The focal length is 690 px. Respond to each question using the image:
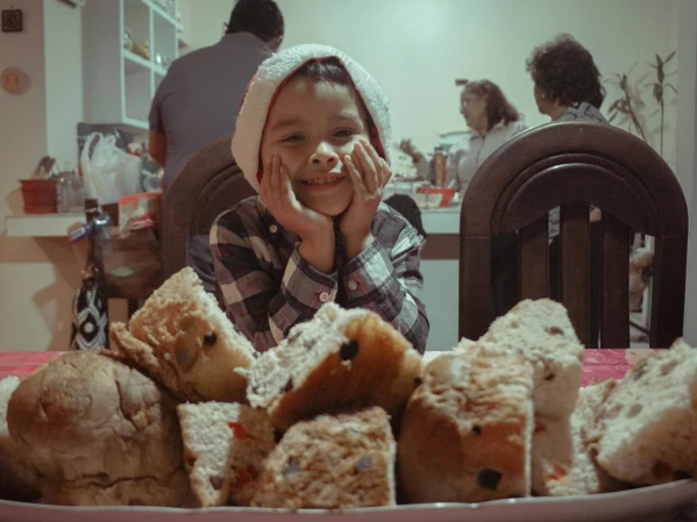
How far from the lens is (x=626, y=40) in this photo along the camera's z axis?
256 inches

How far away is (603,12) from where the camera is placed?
649 centimetres

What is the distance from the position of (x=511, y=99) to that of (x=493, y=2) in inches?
35.6

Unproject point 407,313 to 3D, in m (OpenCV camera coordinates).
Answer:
(0.09, 0.08, 1.08)

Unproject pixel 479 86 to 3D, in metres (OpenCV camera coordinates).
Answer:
(0.72, -0.95, 3.81)

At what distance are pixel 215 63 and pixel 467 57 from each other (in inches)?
179

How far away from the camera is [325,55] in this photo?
108 centimetres

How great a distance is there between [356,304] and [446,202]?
2112mm

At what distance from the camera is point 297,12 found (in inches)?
254

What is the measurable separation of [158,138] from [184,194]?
135cm

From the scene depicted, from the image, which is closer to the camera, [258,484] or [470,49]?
[258,484]

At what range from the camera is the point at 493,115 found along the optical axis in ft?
12.6

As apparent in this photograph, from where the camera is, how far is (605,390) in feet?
1.60

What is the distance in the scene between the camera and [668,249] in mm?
1253

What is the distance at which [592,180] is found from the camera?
126cm

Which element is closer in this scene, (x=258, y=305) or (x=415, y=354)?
(x=415, y=354)

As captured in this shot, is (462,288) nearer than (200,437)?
No

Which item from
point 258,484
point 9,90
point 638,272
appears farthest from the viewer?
point 638,272

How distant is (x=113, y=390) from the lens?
0.40m

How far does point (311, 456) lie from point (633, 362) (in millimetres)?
688

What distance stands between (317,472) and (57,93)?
3.33 meters

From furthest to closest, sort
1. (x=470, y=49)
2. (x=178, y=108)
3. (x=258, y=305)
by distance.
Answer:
(x=470, y=49) → (x=178, y=108) → (x=258, y=305)

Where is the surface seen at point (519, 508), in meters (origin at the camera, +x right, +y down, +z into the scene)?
(0.09, 0.13, 0.36)
